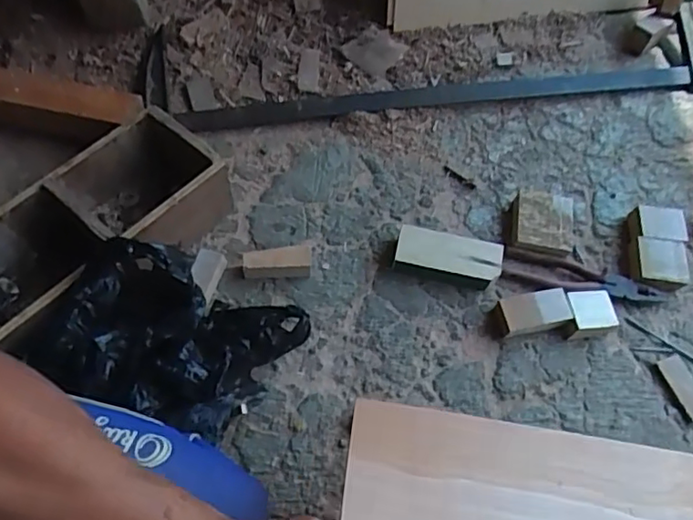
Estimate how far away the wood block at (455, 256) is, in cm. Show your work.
Opposite edges: (396, 245), (502, 269)
Real span ≈ 13.3 cm
Apparent span = √((502 - 396)² + (269 - 245)²) = 109 px
Focal length ≈ 600 px
Distance = focal length × real span / apparent span = 600 × 13.3 / 109 = 73.2 cm
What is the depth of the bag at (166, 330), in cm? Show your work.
Opposite edges: (66, 292), (266, 390)
Real span ≈ 22.8 cm
Apparent span = √((266 - 66)² + (390 - 292)²) = 223 px
Distance = focal length × real span / apparent span = 600 × 22.8 / 223 = 61.3 cm
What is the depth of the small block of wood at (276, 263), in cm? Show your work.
Opposite edges: (242, 263), (311, 260)
Real span ≈ 8.3 cm
Apparent span = √((311 - 242)² + (263 - 260)²) = 69 px
Distance = focal length × real span / apparent span = 600 × 8.3 / 69 = 72.2 cm
